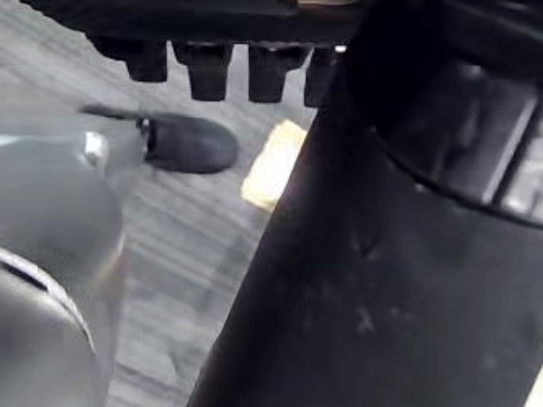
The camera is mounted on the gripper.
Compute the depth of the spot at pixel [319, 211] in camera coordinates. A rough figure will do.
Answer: 6cm
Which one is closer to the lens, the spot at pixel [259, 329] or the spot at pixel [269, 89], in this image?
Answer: the spot at pixel [259, 329]
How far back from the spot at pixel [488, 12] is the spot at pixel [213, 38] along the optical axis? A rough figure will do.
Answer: 3cm
